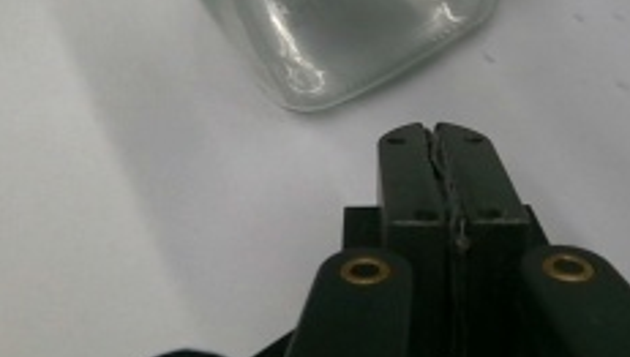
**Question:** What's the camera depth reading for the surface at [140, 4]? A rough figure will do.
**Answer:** Approximately 18 centimetres.

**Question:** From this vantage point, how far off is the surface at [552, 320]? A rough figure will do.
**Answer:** Approximately 6 centimetres.

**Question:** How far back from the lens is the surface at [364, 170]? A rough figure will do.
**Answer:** Approximately 15 centimetres.

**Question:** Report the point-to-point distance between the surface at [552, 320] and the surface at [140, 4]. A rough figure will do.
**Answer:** Approximately 16 centimetres.

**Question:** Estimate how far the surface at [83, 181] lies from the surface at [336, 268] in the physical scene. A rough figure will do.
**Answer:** Approximately 11 centimetres.

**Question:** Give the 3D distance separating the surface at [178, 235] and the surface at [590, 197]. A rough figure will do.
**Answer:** Approximately 10 centimetres.

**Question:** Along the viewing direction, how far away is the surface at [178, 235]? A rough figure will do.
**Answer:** Approximately 16 centimetres.

